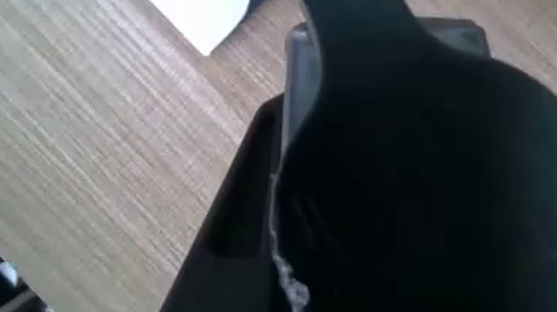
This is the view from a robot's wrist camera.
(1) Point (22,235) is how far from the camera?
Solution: The camera is 22.8 centimetres from point (22,235).
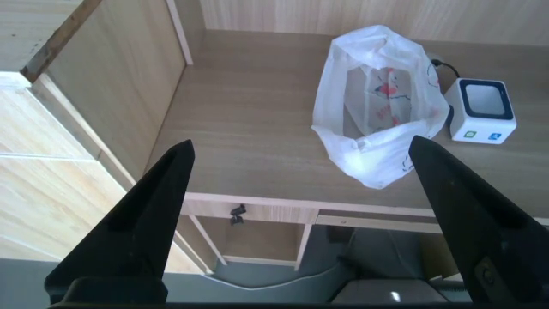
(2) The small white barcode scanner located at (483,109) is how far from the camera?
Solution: The camera is 50.3 centimetres from the small white barcode scanner located at (483,109).
